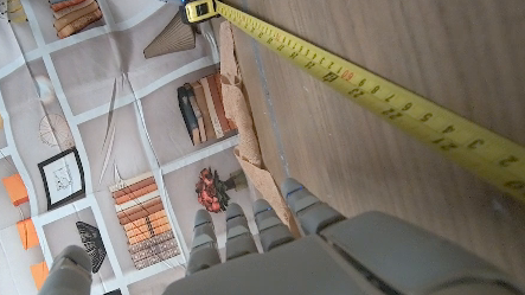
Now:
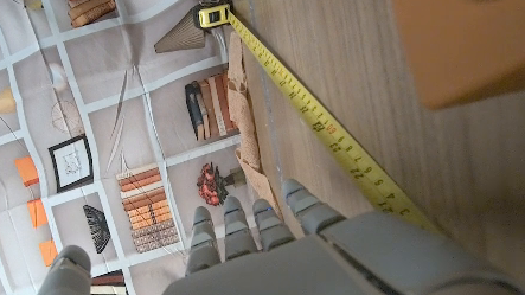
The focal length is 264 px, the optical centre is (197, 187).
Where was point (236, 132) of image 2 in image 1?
[233, 132]
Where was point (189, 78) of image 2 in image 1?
[180, 81]
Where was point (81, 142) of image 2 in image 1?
[71, 156]
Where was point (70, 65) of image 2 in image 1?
[57, 77]
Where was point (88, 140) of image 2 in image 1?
[78, 153]
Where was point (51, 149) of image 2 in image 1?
[41, 165]
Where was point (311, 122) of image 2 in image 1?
[320, 77]
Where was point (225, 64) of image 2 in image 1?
[218, 64]
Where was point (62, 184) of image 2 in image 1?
[53, 200]
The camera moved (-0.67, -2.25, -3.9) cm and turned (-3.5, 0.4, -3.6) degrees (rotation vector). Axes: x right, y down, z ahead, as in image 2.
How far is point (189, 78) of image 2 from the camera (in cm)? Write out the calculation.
Same point in image 1: (180, 81)
Lens distortion: small, but non-square pixels can throw off triangulation
Depth by eye ≈ 60.3 cm
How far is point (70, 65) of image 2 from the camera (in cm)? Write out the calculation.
Same point in image 1: (57, 77)
Lens distortion: small, but non-square pixels can throw off triangulation
Depth by eye ≈ 60.6 cm
